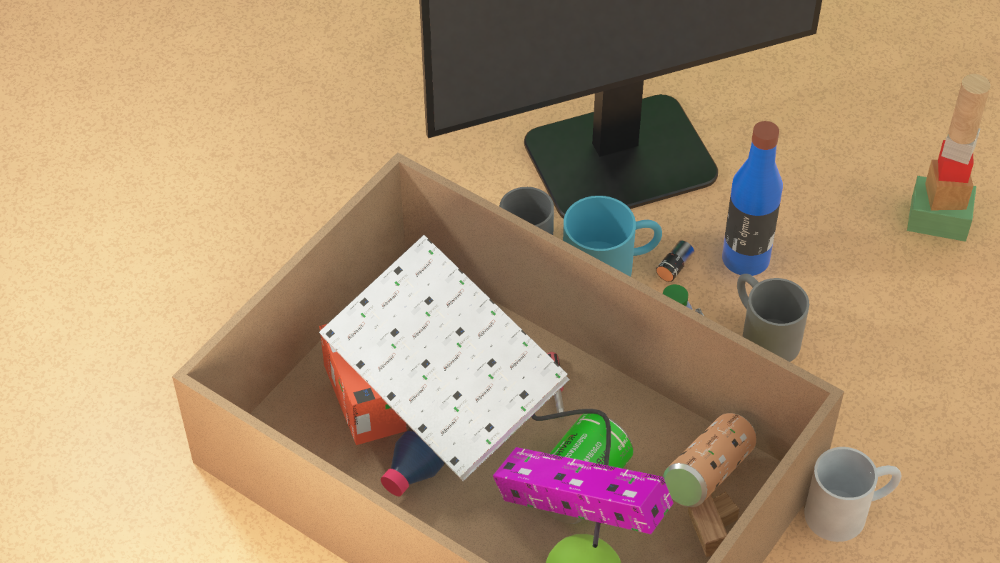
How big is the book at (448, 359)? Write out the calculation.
Physical size ≈ 23.8 cm
Edges: (373, 282), (517, 429)
Apparent size = √((517 - 373)² + (429 - 282)²) = 206 px
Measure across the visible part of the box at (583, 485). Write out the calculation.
Physical size ≈ 5.8 cm
Edges: (577, 517), (589, 462)
Apparent size = √((589 - 577)² + (517 - 462)²) = 56 px
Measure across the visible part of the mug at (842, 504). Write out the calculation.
Physical size ≈ 10.4 cm
Edges: (827, 539), (865, 454)
Apparent size = √((865 - 827)² + (539 - 454)²) = 93 px
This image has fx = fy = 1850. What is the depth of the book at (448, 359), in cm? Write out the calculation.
Distance from the camera = focal length × physical size / apparent size = 1850 × 23.8 / 206 = 213.7 cm
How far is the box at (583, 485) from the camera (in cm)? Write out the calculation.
Distance from the camera = focal length × physical size / apparent size = 1850 × 5.8 / 56 = 191.6 cm
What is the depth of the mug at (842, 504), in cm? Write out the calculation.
Distance from the camera = focal length × physical size / apparent size = 1850 × 10.4 / 93 = 206.9 cm
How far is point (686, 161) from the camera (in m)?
2.40
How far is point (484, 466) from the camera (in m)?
2.12
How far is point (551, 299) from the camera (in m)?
2.18
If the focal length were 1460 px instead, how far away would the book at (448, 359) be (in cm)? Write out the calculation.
Distance from the camera = focal length × physical size / apparent size = 1460 × 23.8 / 206 = 168.7 cm
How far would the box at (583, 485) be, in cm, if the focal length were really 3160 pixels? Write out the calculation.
Distance from the camera = focal length × physical size / apparent size = 3160 × 5.8 / 56 = 327.3 cm
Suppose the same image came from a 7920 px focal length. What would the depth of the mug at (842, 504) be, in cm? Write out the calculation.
Distance from the camera = focal length × physical size / apparent size = 7920 × 10.4 / 93 = 885.7 cm
